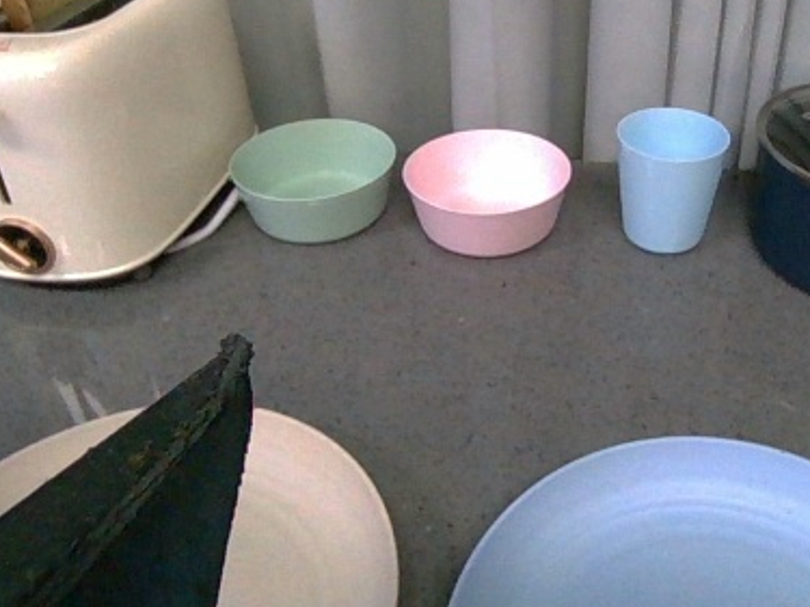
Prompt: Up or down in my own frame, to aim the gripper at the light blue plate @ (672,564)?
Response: It's down.

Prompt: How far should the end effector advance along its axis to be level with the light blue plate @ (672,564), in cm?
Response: Estimated 17.2cm.

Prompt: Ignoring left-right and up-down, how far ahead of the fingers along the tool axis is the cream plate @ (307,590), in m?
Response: I'd say 0.155m.

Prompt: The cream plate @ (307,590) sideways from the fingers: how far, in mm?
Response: It's 105mm left.

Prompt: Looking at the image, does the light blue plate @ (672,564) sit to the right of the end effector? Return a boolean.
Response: True

